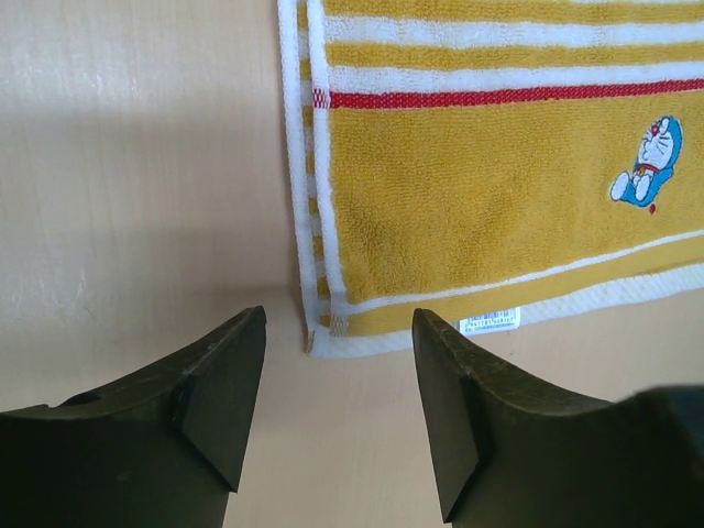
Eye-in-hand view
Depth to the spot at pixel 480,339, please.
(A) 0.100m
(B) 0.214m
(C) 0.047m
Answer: B
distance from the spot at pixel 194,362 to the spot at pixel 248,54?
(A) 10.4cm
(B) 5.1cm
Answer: A
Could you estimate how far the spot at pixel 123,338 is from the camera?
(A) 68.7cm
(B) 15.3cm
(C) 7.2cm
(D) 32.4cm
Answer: B
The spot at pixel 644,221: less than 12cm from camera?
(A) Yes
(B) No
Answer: B
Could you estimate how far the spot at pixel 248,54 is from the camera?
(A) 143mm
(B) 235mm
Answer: A
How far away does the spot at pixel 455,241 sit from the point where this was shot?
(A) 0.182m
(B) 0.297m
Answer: A
